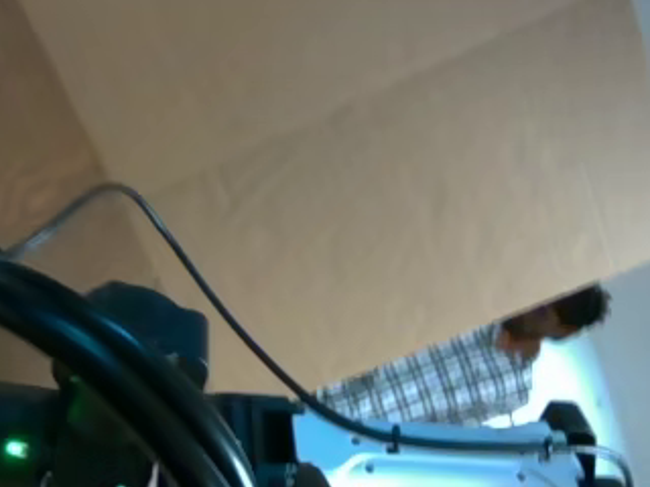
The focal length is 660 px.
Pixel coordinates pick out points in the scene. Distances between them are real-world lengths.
line length the spot at pixel [297, 179] to the spot at pixel [313, 120]: 90 millimetres.
the spot at pixel [297, 179] camera range: 1003 millimetres.
farther target (the spot at pixel [624, 319], the spot at pixel [596, 195]): The spot at pixel [624, 319].
